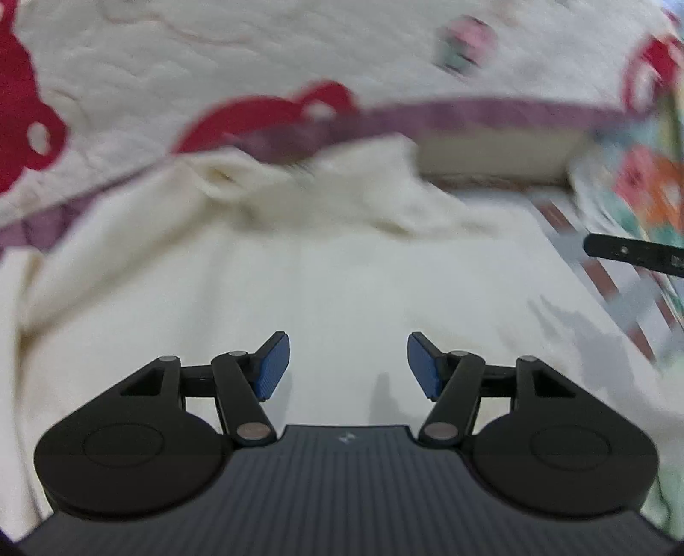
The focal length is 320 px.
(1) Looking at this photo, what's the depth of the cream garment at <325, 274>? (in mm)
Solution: Looks like 230 mm.
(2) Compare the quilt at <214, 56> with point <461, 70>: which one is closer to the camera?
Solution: It's the quilt at <214, 56>.
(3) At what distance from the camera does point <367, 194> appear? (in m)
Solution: About 0.285 m.
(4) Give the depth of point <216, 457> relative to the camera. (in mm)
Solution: About 49 mm from the camera.
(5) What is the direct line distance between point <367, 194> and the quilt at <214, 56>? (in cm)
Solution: The distance is about 19.2 cm.
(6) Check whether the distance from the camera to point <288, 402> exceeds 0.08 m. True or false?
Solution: True.
